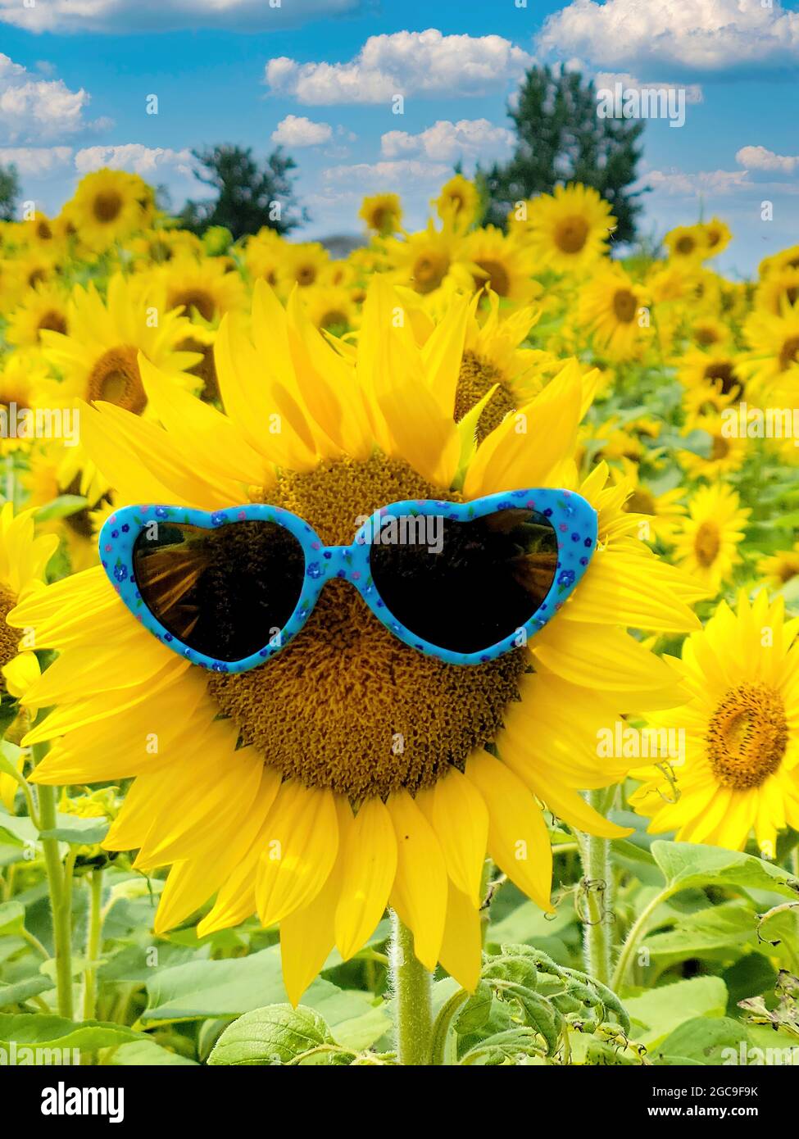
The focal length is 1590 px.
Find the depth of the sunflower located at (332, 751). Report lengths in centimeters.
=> Approximately 45.2 centimeters.
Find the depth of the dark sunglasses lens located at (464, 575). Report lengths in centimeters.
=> Approximately 44.6 centimeters.
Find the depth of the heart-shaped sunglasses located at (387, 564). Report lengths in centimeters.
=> Approximately 44.1 centimeters.
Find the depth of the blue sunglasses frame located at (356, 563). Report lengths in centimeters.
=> Approximately 44.0 centimeters.
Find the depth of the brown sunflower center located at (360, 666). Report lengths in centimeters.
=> Approximately 45.1 centimeters.
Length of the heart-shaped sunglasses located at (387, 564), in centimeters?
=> Approximately 13.2 centimeters.
